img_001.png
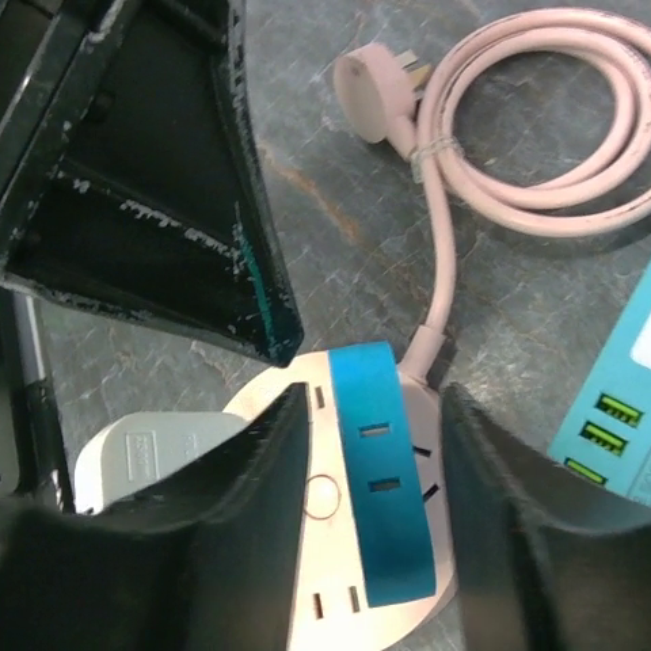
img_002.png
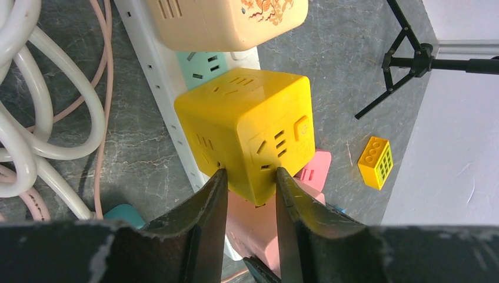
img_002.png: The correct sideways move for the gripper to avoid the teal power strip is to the right.
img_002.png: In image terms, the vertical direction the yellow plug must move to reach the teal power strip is up.
